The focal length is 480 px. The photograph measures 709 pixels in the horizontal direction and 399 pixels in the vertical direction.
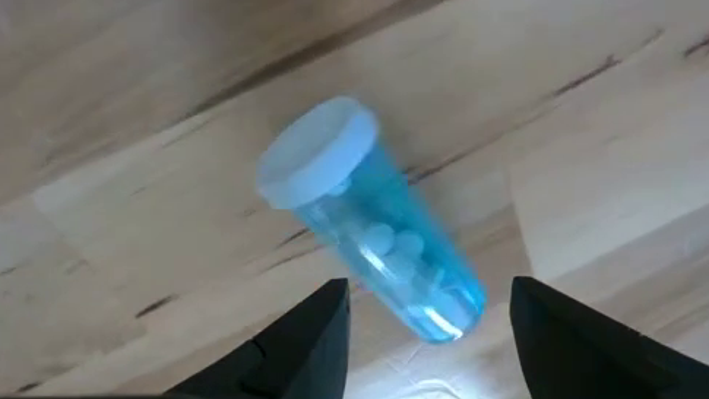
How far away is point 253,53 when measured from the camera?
101 millimetres

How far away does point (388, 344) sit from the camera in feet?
0.461

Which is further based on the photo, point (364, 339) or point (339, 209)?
point (364, 339)

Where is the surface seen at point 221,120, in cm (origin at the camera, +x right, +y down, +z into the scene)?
(-2.8, -1.7, 10.6)

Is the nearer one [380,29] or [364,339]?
[380,29]

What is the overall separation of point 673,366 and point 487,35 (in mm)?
78

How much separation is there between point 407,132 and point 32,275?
3.62 inches

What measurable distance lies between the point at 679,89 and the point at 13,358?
0.185 metres

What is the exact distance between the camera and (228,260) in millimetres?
120

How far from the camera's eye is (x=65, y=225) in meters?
0.109

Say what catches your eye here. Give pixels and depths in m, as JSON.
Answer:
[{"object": "blue bottle", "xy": [373, 222], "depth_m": 0.107}]

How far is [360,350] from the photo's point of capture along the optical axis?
0.140 metres

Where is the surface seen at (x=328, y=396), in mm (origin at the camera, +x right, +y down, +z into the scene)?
(-4, 34, 82)

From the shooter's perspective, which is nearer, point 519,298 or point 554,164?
point 519,298

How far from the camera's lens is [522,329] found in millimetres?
95

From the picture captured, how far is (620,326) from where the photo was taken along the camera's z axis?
0.247ft

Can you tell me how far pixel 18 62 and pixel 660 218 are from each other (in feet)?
0.552

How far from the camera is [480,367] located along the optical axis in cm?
15.2
